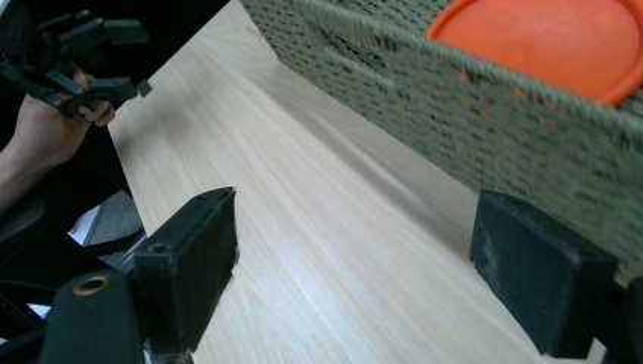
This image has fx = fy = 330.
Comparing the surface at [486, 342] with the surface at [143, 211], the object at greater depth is the surface at [143, 211].
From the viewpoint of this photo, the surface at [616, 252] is 15 cm away.
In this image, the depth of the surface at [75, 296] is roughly 6 cm.
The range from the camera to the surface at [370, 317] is 22 cm.
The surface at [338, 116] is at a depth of 32 cm.
